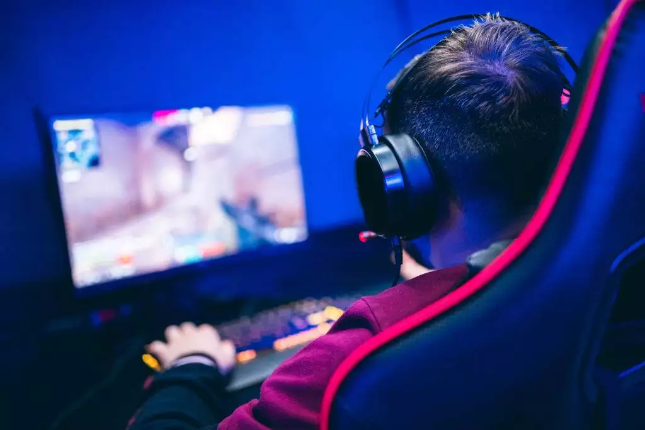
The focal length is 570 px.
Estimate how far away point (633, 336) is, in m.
0.507
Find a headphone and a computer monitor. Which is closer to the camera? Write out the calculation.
Headphone: at (407, 157), depth ≈ 55.9 cm
Computer monitor: at (175, 187), depth ≈ 95.9 cm
Comparison: 55.9 < 95.9
Answer: headphone
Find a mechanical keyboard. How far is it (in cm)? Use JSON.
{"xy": [278, 335], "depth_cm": 87.2}
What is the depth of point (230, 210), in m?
1.012
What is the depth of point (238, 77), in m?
1.147
